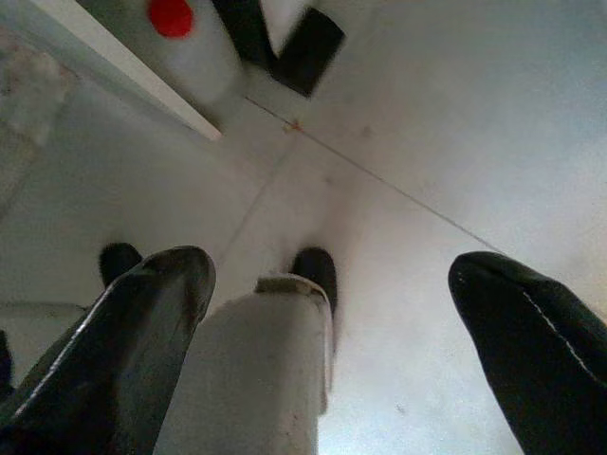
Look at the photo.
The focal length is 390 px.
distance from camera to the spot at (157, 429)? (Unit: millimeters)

74

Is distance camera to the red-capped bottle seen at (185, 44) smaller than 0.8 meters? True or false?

true

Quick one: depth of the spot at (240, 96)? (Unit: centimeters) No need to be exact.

59

